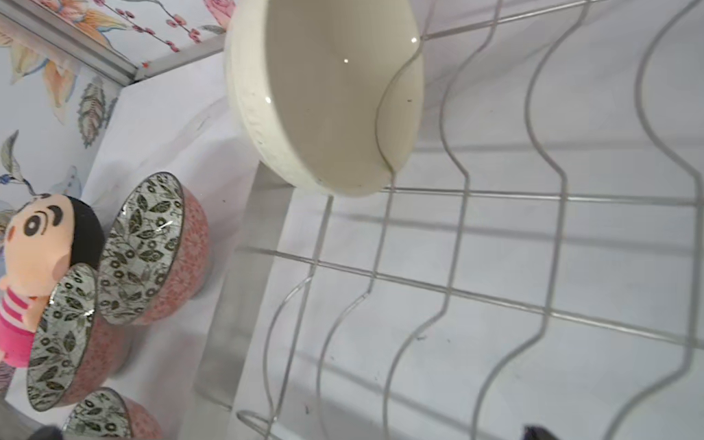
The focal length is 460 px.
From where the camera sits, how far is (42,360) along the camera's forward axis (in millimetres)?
400

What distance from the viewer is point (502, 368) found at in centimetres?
21.6

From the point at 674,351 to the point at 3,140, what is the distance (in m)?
0.721

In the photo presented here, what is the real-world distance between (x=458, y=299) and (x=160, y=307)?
8.02 inches

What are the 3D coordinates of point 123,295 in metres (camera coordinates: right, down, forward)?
(-0.192, 0.058, 0.363)

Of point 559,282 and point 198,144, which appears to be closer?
point 559,282

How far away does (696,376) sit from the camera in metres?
0.181

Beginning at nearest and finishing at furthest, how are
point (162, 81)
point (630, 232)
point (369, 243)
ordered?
point (630, 232)
point (369, 243)
point (162, 81)

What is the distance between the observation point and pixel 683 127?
8.00 inches

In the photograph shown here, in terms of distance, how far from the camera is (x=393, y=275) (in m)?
0.261

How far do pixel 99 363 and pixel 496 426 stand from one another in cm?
30.2

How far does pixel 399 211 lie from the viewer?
270 mm

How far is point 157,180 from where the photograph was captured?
1.187ft

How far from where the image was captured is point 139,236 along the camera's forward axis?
0.387 meters

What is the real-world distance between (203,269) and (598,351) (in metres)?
0.248

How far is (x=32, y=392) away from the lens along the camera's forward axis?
377 millimetres

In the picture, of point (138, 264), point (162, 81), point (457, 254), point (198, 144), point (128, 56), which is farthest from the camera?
point (128, 56)

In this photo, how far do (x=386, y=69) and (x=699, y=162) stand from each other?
135 millimetres

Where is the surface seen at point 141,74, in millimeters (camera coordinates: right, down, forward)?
(-329, -212, 662)

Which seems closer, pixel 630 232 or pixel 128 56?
pixel 630 232

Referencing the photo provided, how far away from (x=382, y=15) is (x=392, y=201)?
3.81 inches

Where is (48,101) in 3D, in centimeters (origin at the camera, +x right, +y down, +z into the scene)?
(-44.5, -16.2, 60.6)

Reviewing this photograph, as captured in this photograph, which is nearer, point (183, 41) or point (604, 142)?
point (604, 142)
